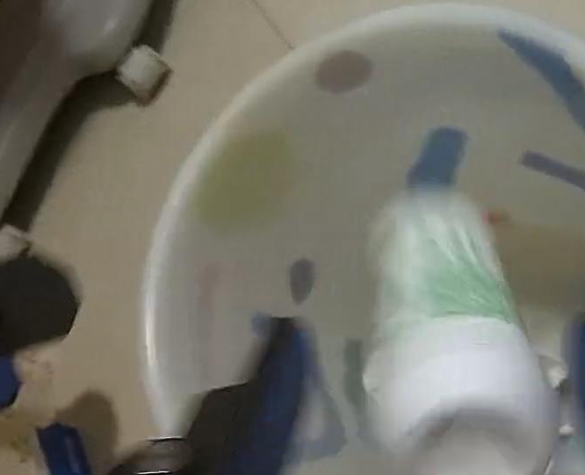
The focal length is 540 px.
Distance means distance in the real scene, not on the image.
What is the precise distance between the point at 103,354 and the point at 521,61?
0.610m

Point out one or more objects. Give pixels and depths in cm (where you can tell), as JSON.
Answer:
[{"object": "bin", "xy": [195, 180], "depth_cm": 23.5}, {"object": "white roll", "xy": [454, 382]}]

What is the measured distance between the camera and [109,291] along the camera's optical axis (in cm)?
71.6

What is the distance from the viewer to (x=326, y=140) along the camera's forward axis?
0.815ft

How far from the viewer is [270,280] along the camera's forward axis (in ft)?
0.904

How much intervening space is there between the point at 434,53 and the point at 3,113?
2.448 feet

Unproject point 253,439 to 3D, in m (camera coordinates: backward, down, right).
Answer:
(-0.092, 0.030, -0.007)

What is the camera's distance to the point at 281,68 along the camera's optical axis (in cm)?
22.8

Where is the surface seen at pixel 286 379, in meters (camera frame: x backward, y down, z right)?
(-0.110, 0.025, -0.002)

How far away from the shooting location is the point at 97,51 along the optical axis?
758 millimetres

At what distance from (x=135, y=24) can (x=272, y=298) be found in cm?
60.8

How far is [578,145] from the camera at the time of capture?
198 mm

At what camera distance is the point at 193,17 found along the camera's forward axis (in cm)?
82.5

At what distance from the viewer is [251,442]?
91mm

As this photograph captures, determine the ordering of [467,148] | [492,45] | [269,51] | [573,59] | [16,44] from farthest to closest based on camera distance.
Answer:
[16,44], [269,51], [467,148], [492,45], [573,59]

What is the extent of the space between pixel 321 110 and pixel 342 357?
12.7 centimetres

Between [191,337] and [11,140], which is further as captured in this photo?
[11,140]

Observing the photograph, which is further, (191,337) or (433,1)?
(433,1)
